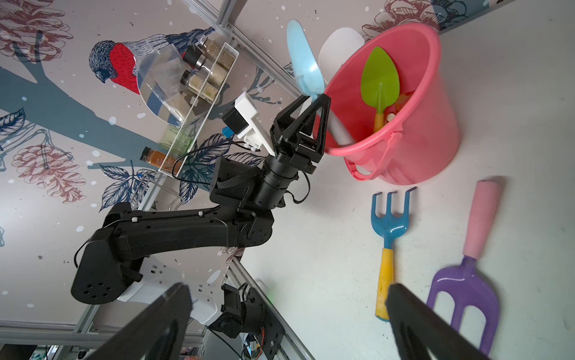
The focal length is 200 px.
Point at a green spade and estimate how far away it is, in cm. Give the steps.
Location: (381, 78)
Opposite edges: (361, 89), (399, 89)
Apparent size = 399 - 361 = 38 px
Real size ≈ 6.9 cm
Distance = focal length × real size / apparent size = 200 × 6.9 / 38 = 36.3 cm
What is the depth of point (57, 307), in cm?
57.9
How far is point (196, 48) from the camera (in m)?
0.644
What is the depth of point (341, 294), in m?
0.403
